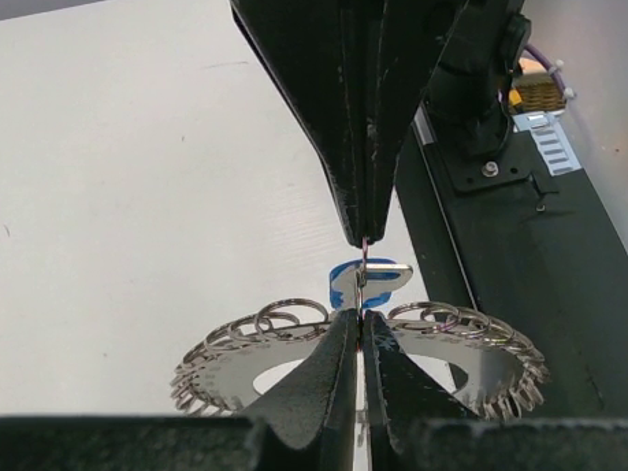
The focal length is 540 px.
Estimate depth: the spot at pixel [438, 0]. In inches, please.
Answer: 4.1 inches
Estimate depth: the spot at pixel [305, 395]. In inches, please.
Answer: 3.5 inches
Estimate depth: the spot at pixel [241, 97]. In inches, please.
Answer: 21.6 inches
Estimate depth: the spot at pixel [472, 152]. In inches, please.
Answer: 18.5 inches
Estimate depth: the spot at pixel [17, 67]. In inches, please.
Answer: 23.9 inches
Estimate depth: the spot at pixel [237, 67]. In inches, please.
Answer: 22.4 inches
